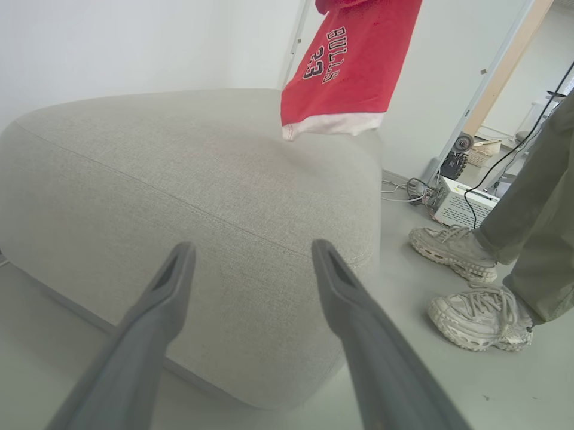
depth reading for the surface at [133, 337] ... 6.6 cm
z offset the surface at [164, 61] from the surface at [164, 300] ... 71.7 cm
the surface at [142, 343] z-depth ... 6.7 cm
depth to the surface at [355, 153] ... 60.9 cm
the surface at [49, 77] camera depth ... 51.7 cm
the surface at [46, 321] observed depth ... 46.4 cm
